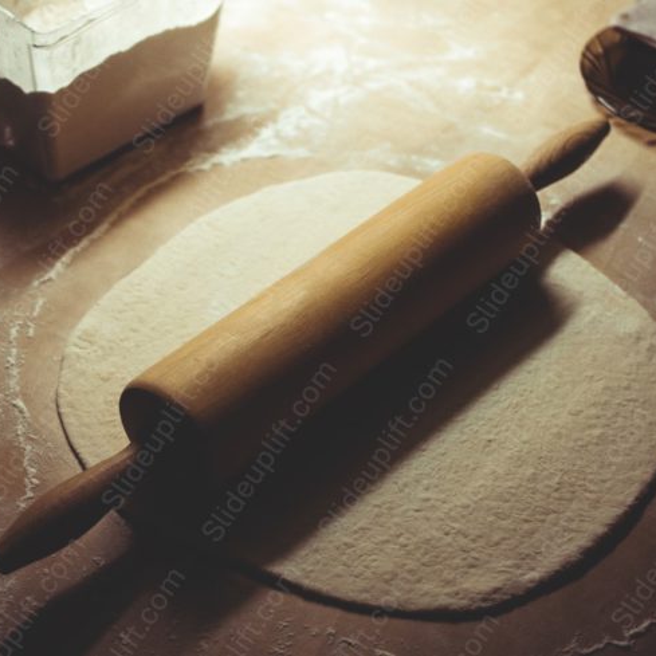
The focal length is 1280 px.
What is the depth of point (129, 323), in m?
0.778
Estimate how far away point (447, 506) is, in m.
0.703
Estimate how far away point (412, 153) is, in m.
0.915
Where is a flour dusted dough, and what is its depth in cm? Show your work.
Position in the image: (471, 451)
Edges: (85, 317), (648, 483)
Apparent span = √((648 - 85)² + (483 - 317)²) = 587 px
Actual span ≈ 33.8 cm
Distance from the camera = focal length × actual span / apparent span = 1280 × 33.8 / 587 = 73.7 cm
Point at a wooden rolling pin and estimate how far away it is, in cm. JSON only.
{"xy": [311, 329], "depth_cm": 68.3}
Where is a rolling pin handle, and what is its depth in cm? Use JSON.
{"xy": [59, 515], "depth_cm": 62.7}
